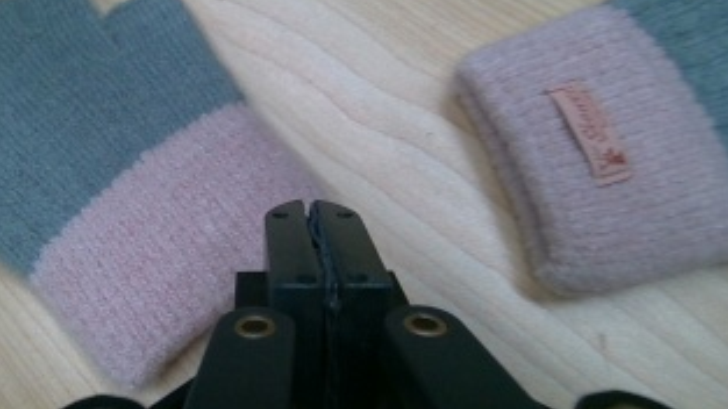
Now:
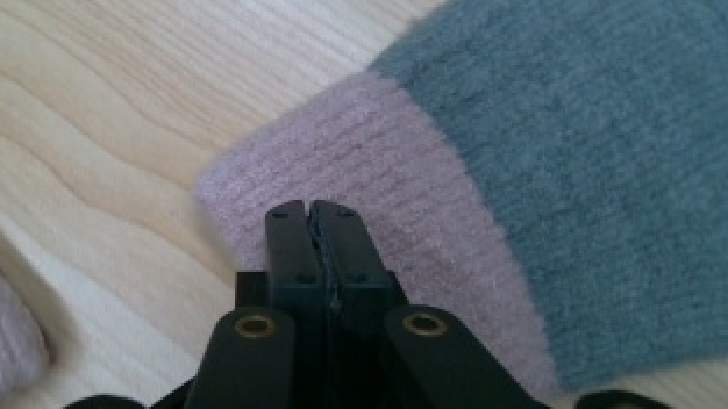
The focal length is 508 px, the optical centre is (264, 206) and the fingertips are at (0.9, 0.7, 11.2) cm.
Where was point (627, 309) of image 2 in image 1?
out of view
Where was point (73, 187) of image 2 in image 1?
[346, 111]
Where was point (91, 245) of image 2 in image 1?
[363, 154]
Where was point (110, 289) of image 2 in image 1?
[379, 187]
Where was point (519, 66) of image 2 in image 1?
[723, 16]
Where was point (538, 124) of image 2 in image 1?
out of view
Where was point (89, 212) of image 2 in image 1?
[360, 131]
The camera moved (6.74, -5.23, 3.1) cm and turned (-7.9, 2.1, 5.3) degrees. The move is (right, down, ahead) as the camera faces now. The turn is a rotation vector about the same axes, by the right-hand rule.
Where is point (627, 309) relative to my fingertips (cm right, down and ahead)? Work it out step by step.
In image 1: out of view, so can't triangulate
Depth by eye ≈ 9.7 cm
Right of the camera = (x - centre x) × depth / focal length = (627 - 264) × 9.7 / 508 = 6.9 cm
Down from the camera = (y - centre y) × depth / focal length = (309 - 206) × 9.7 / 508 = 2.0 cm
Offset = (right, down, depth) - fingertips = (6.9, 2.0, 9.7) - (0.9, 0.7, 11.2) = (6.0, 1.3, -1.5) cm
Is that point where the fingertips would close? no
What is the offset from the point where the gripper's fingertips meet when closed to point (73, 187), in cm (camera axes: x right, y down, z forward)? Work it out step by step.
In image 1: (346, 111)
Lens distortion: small
With the camera's turn undone = (346, 111) rotated by (7.9, -2.1, -5.3) degrees = (317, 30)
Shift in x = 317 - 73 = 244 px
Pixels from centre = 317 - 264 = 53 px
Depth = (focal length × move right - pixels from centre × move ahead) / shift = (508 × 6.74 - 53 × 3.1) / 244 = (3423.92 - 164.3) / 244 = 3259.62 / 244 = 13.4 cm
Right of the camera = (x - centre x) × depth / focal length = (73 - 264) × 13.4 / 508 = -5.0 cm
Down from the camera = (y - centre y) × depth / focal length = (187 - 206) × 13.4 / 508 = -0.5 cm
Offset = (right, down, depth) - fingertips = (-5.0, -0.5, 13.4) - (0.9, 0.7, 11.2) = (-5.9, -1.2, 2.2) cm
Is that point where the fingertips would close? no
